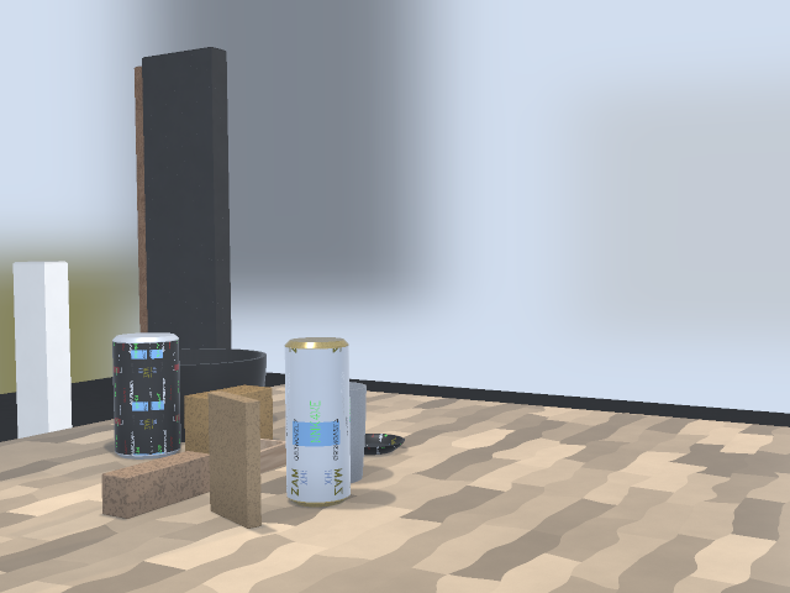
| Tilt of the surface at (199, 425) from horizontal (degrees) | 90° |
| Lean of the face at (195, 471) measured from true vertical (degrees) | 0° |
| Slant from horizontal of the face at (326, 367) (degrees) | 90° |
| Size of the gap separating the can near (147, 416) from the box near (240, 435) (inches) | 8.3 inches |
